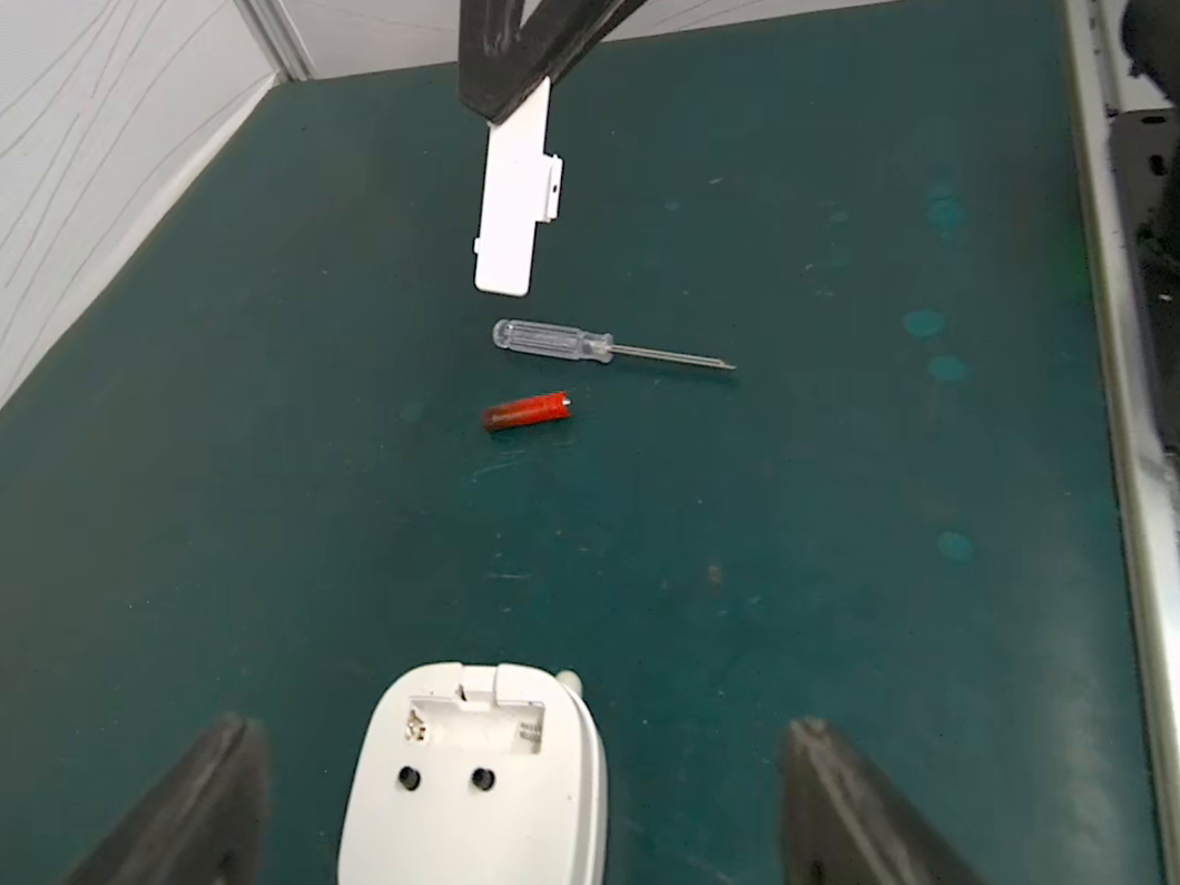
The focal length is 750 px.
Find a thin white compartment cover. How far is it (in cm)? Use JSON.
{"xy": [517, 214], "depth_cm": 18.4}
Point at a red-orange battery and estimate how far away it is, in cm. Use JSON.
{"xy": [528, 409], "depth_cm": 40.6}
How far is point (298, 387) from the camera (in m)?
0.49
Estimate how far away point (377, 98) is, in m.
0.72
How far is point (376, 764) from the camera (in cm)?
28.2
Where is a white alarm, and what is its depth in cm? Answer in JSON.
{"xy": [472, 837], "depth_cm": 25.5}
